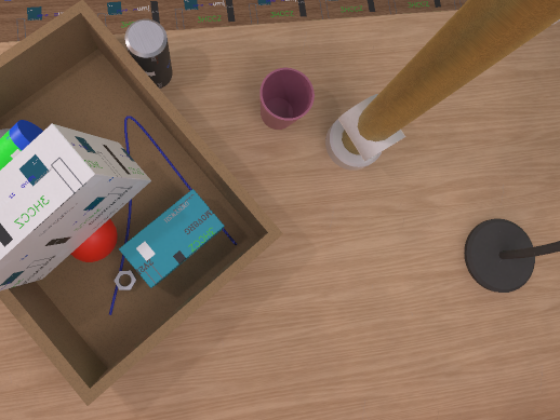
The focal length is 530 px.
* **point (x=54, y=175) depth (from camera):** 19.9 inches
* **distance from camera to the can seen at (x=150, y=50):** 25.8 inches
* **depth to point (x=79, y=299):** 29.1 inches
